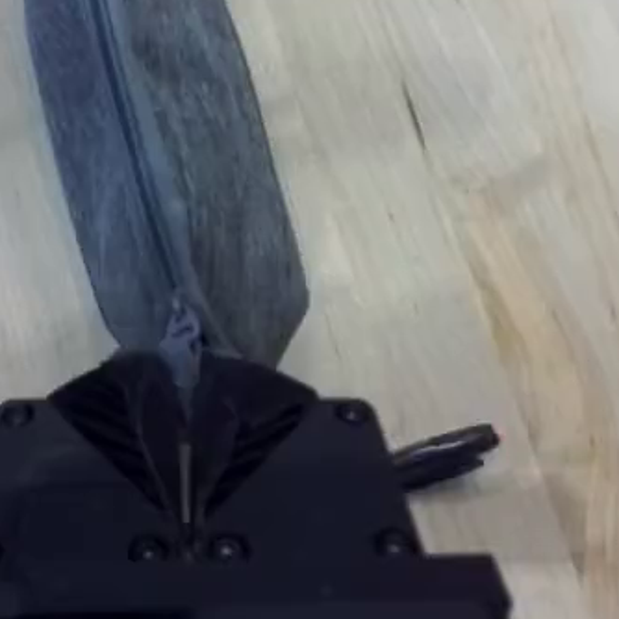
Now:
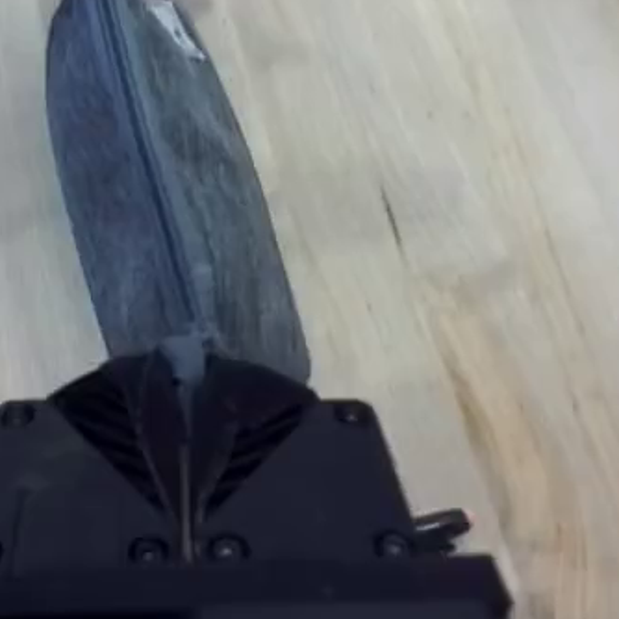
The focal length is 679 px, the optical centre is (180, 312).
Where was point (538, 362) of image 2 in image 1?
[573, 266]
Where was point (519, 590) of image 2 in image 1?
[549, 503]
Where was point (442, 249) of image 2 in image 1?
[469, 147]
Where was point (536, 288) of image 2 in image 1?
[573, 186]
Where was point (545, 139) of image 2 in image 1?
[586, 17]
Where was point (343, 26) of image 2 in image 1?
out of view
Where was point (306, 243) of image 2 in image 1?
[321, 148]
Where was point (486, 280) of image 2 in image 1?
[518, 180]
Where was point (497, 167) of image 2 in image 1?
[532, 52]
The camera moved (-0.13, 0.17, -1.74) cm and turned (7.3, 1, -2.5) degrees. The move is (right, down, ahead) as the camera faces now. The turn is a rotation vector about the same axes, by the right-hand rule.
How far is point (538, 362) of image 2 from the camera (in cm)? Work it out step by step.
In image 1: (573, 266)
Lens distortion: small
Corrected for the turn = (573, 266) rotated by (-7.3, -1, 2.5) degrees = (557, 369)
Parallax in x = 557 - 538 = 19 px
Pixels from centre = 557 - 180 = 377 px
Depth = (focal length * move right - pixels from centre * move ahead) / parallax = (679 * (-0.13) - 377 * (-1.74)) / 19 = (-88.27 - (-655.98)) / 19 = 567.71 / 19 = 29.9 cm
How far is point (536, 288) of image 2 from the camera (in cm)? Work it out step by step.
In image 1: (573, 186)
Lens distortion: small
Corrected for the turn = (573, 186) rotated by (-7.3, -1, 2.5) degrees = (555, 291)
Parallax in x = 555 - 536 = 19 px
Pixels from centre = 555 - 180 = 375 px
Depth = (focal length * move right - pixels from centre * move ahead) / parallax = (679 * (-0.13) - 375 * (-1.74)) / 19 = (-88.27 - (-652.5)) / 19 = 564.23 / 19 = 29.7 cm
